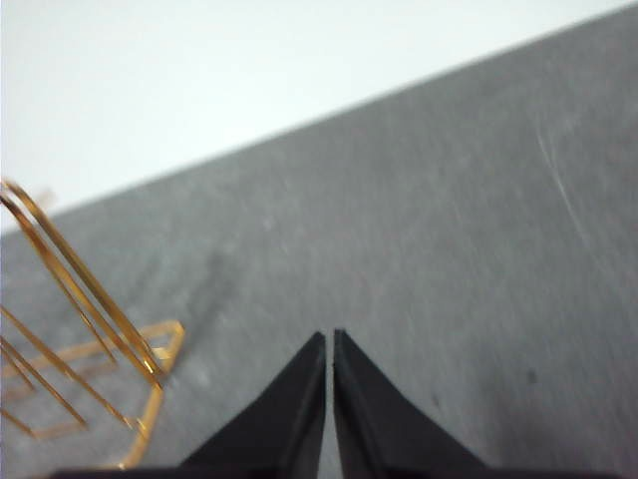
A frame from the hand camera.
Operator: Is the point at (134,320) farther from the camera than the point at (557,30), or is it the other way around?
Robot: The point at (557,30)
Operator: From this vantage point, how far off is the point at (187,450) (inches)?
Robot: 10.9 inches
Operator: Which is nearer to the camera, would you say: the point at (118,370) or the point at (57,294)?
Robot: The point at (118,370)
